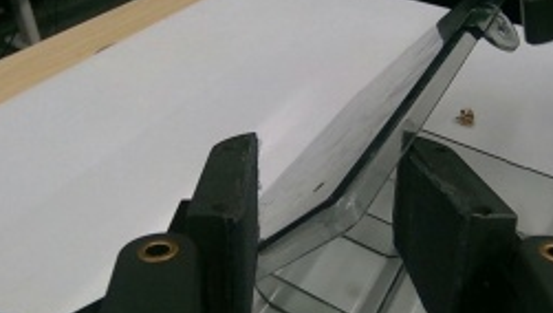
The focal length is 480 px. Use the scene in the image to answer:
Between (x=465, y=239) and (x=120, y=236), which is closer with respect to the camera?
(x=465, y=239)

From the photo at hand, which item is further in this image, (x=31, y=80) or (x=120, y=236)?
(x=31, y=80)

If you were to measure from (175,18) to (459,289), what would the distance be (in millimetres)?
457

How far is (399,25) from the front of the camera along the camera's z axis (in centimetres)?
48.4

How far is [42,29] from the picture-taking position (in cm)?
190.6

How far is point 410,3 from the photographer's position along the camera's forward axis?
527 millimetres

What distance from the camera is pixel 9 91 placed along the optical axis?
415mm

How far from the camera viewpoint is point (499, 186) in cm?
26.5

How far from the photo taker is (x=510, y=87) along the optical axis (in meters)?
0.40

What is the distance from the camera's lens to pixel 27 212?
282 millimetres

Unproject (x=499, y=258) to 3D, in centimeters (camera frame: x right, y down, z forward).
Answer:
(3.3, 1.5, 7.1)

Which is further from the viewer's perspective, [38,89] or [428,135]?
[38,89]

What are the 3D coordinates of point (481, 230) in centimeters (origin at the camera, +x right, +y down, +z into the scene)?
(3.0, 1.1, 7.0)

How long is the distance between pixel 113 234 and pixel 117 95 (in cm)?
14.2

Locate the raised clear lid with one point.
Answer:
(393, 111)

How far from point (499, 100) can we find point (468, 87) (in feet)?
0.09

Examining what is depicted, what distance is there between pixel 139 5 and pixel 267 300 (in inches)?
16.97

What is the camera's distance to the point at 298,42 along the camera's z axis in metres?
0.45
